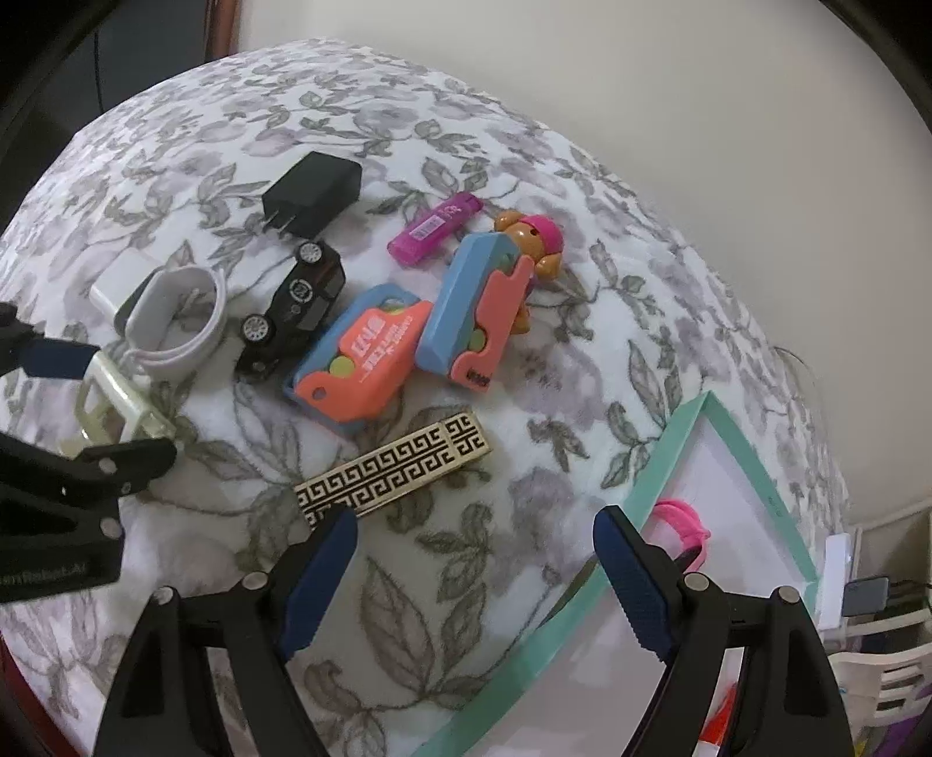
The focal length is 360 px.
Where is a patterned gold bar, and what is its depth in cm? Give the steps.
Position in the image: (402, 466)
Edge pixels: (381, 447), (403, 495)
Apparent size = √((403 − 381)² + (495 − 447)²) = 53 px
True size ≈ 2.0 cm
Depth = focal length × true size ÷ apparent size = 360 × 2.0 ÷ 53 = 13.6 cm
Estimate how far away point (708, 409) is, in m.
0.191
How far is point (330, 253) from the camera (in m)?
0.141
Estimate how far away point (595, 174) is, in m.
0.311
